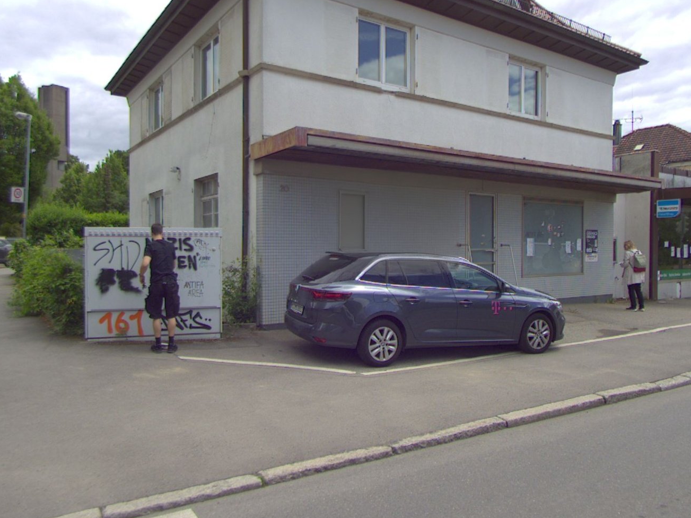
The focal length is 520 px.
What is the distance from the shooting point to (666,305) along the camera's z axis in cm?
1460

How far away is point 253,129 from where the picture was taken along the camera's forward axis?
8.97 metres

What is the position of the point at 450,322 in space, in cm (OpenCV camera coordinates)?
(147, 86, 748)

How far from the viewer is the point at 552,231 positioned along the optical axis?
13784mm

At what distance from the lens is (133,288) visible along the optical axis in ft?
25.1

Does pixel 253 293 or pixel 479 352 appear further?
pixel 253 293

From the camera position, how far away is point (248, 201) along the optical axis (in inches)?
362

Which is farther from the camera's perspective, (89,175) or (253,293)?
(89,175)

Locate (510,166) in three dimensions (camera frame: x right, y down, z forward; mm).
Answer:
(3343, -1799, 10788)

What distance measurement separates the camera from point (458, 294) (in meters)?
7.62

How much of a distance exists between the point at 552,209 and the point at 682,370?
698 cm

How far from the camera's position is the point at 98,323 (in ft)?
24.7

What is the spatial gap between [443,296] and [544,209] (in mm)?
7417

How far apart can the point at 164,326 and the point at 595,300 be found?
39.9 feet

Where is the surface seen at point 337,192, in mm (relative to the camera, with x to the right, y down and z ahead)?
(-160, -1197, 9795)

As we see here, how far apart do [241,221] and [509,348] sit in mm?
4969

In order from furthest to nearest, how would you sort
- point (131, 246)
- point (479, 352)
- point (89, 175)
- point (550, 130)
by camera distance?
point (89, 175) > point (550, 130) > point (479, 352) > point (131, 246)

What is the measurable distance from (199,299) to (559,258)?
10193 millimetres

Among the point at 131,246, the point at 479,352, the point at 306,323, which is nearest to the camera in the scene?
the point at 306,323

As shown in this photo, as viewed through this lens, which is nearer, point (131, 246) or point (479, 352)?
point (131, 246)

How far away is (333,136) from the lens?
8.06m

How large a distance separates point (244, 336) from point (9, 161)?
2925 centimetres

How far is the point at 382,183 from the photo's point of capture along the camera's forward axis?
34.0ft
